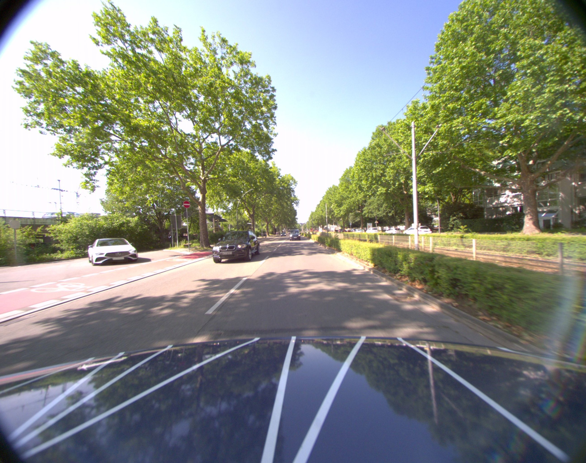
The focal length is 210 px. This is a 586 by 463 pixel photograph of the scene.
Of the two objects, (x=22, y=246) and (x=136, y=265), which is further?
(x=22, y=246)

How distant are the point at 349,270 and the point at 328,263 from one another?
2.01 metres

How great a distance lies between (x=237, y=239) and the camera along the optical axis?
13952 millimetres

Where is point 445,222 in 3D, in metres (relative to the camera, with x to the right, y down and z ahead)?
(25.32, -1.95, 34.37)

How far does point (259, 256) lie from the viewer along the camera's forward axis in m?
14.1

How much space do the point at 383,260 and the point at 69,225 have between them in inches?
986

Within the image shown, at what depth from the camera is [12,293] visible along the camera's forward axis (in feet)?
20.4

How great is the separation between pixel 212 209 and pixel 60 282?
34.4m

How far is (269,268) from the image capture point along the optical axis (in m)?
9.40

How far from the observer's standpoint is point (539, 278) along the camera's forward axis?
232 inches

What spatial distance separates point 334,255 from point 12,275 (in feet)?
56.4

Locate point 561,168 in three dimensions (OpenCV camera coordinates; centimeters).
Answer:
(2598, -637, 1997)

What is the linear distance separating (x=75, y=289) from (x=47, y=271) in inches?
266

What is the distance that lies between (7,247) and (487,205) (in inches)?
2243

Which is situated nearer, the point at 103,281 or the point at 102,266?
the point at 103,281

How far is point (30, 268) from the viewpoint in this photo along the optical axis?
13.0 m

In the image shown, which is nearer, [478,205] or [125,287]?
[125,287]

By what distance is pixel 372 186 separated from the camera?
3722cm

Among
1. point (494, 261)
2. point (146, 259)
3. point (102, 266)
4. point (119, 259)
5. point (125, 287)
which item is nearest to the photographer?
point (125, 287)

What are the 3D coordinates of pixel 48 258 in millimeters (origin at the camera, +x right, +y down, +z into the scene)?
(-18745, 1876, 15736)

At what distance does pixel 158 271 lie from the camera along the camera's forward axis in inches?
384

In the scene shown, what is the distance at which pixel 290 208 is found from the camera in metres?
74.5

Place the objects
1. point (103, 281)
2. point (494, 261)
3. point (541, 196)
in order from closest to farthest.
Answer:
point (103, 281)
point (494, 261)
point (541, 196)
